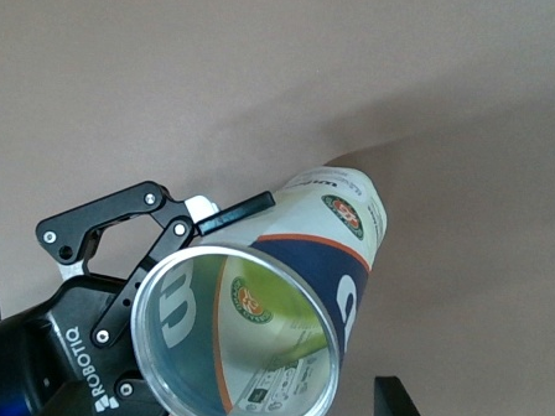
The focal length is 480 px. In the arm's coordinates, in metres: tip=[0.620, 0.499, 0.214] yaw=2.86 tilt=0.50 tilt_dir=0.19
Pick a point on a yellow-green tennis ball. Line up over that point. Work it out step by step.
Yellow-green tennis ball: pixel (280, 307)
Where the gripper would land: (264, 349)
Error right in the picture ≈ 0.002 m
Error up in the picture ≈ 0.012 m
Picture right, in the arm's axes = (cos(yaw), sin(yaw)) = (cos(2.86), sin(2.86)) = (-0.961, 0.278)
Picture up, in the arm's axes = (-sin(yaw), cos(yaw)) = (-0.278, -0.961)
Move = error right * picture right + error up * picture up = 0.002 * (-0.961, 0.278) + 0.012 * (-0.278, -0.961) = (-0.005, -0.011) m
New position = tip + move = (0.620, 0.499) + (-0.005, -0.011) = (0.615, 0.488) m
Length of the move = sqrt((-0.005)^2 + (-0.011)^2) = 0.012 m
Lined up already (within 0.02 m)? 0.012 < 0.02, so yes
